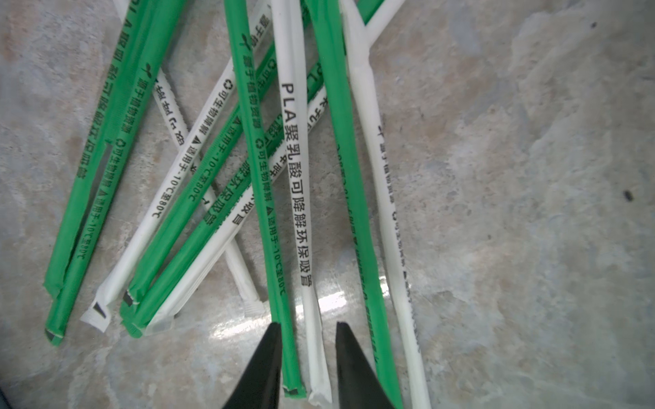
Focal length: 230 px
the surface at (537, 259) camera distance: 116 mm
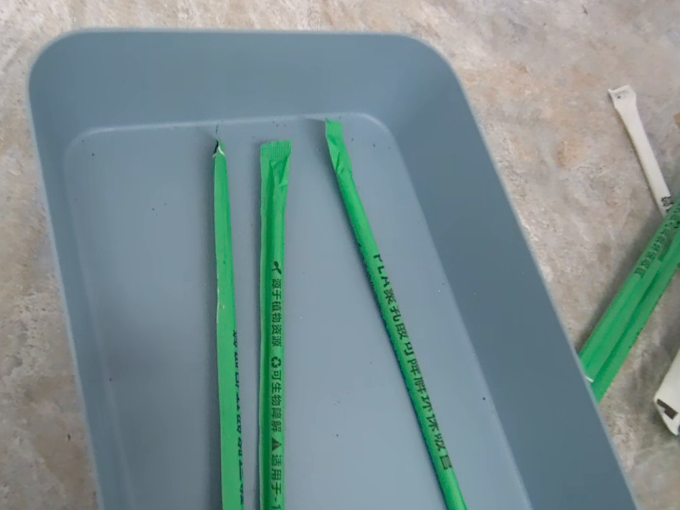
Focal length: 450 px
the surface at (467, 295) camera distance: 226 mm
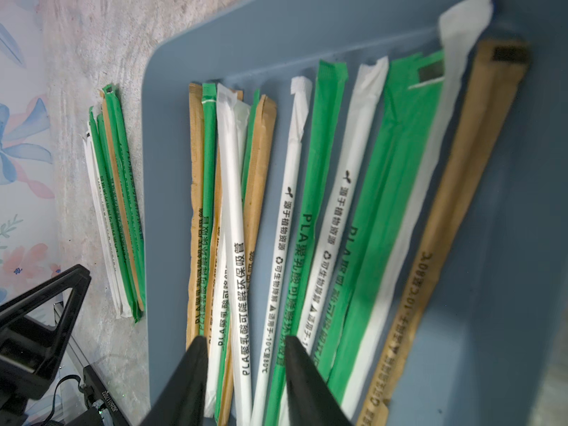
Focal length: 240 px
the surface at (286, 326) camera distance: 141 mm
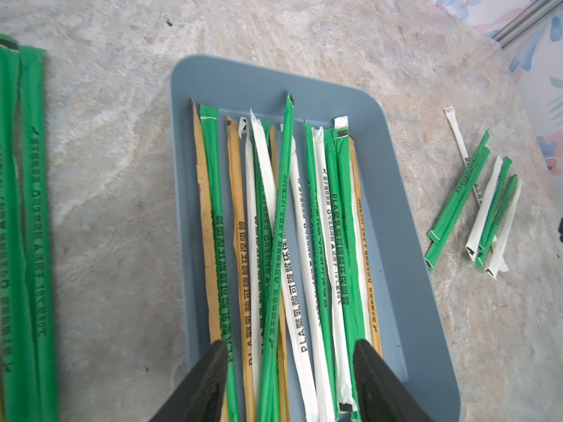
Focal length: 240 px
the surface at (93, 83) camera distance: 174 mm
